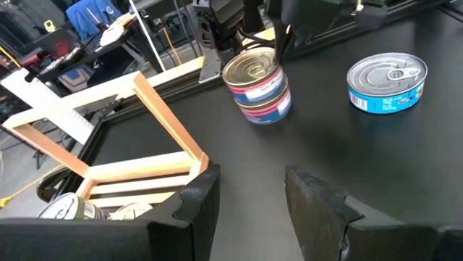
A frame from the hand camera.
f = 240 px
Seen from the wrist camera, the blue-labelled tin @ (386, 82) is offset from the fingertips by 17.6 centimetres to the right.
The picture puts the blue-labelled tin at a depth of 28.3 centimetres.
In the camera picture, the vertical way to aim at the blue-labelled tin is up.
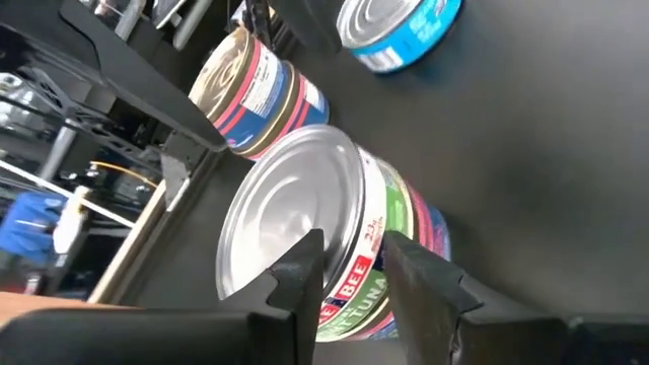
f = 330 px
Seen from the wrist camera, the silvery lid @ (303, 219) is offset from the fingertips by 1.9 centimetres to the left.
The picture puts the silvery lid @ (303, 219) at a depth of 12.1 centimetres.
